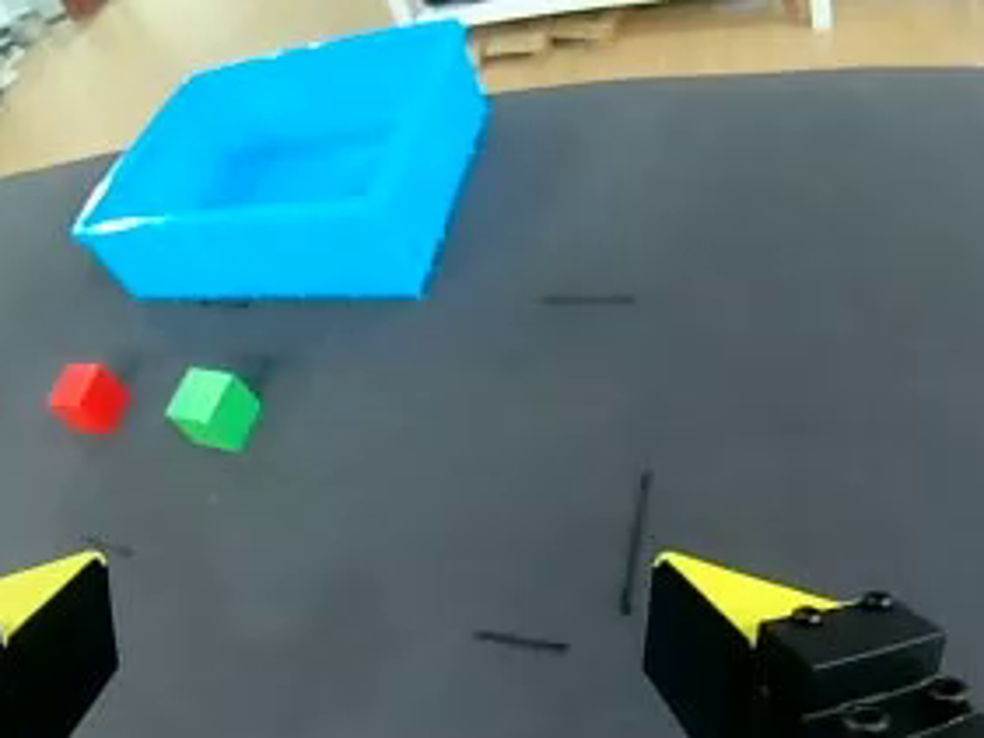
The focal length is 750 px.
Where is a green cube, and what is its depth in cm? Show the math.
Position in the image: (215, 407)
Edges: (176, 390), (254, 429)
Apparent span = sqrt((254 - 176)**2 + (429 - 390)**2) = 87 px
Actual span ~ 4.5 cm
Depth = focal length * actual span / apparent span = 750 * 4.5 / 87 = 38.8 cm
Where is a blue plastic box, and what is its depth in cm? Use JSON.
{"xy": [299, 169], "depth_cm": 51.4}
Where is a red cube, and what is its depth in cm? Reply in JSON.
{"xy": [89, 396], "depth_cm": 40.4}
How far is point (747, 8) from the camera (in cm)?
167.2
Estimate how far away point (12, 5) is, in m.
4.163
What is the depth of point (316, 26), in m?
2.451
